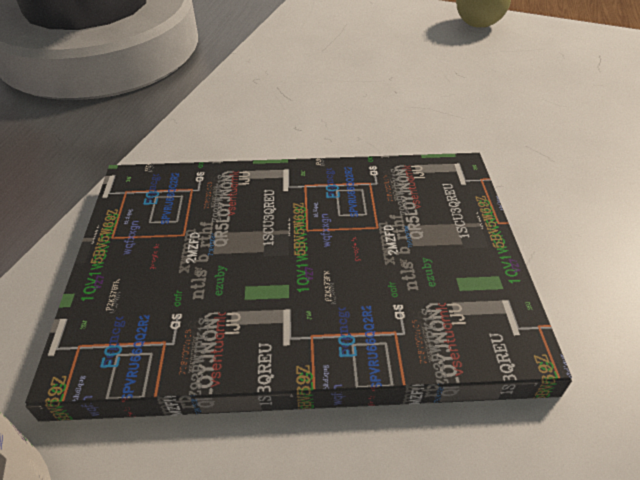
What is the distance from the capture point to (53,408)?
19.1 centimetres

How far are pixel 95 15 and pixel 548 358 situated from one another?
0.33 meters

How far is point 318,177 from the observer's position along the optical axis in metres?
0.27

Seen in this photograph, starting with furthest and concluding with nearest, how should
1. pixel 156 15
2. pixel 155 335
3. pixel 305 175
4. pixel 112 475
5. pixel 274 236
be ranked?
1. pixel 156 15
2. pixel 305 175
3. pixel 274 236
4. pixel 155 335
5. pixel 112 475

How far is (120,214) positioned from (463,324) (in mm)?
163

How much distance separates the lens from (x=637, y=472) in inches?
7.23

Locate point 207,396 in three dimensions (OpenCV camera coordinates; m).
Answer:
(-0.040, 0.056, 0.191)

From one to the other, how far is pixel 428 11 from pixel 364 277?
29.7 centimetres

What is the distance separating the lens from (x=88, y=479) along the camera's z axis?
18.3 centimetres

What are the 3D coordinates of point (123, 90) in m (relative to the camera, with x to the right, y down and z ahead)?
(-0.129, -0.098, 0.351)

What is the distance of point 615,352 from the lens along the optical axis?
21.6 centimetres

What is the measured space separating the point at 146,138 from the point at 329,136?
108mm

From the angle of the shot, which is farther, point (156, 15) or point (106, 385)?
point (156, 15)

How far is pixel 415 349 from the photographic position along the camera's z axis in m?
0.20

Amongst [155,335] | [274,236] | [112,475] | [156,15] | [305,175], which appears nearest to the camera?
[112,475]

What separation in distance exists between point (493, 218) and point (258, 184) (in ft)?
0.38

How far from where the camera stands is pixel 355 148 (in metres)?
0.31

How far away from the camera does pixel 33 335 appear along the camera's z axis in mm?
223

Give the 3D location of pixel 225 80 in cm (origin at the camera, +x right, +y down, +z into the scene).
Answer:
(-6.4, -10.8, 36.3)

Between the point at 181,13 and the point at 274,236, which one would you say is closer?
the point at 274,236

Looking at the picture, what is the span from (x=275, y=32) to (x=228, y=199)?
8.07 inches

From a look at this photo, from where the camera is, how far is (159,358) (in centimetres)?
20.1
